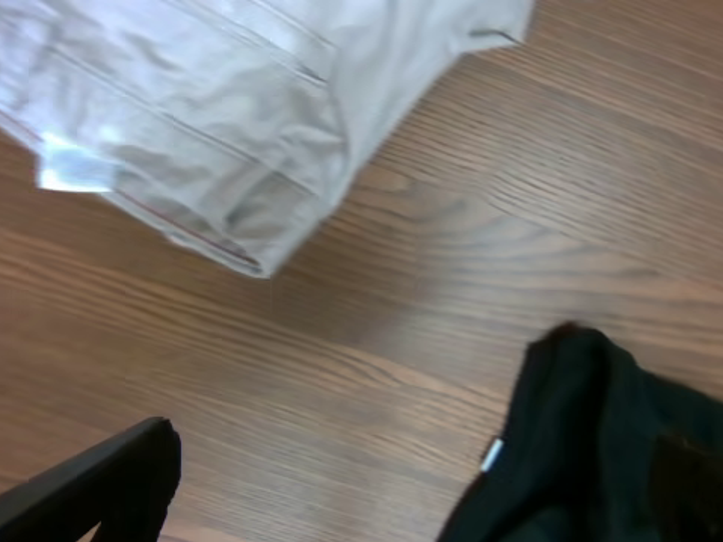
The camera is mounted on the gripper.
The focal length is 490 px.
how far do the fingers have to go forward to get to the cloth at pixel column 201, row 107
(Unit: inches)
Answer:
7.3 in.
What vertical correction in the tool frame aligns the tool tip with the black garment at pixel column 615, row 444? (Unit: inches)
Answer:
Down: 7.2 in.
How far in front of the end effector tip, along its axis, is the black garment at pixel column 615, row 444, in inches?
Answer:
7.1 in.
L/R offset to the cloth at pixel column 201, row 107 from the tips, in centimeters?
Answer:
Left: 10.7 cm.
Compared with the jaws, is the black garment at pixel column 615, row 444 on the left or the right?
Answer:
Right.
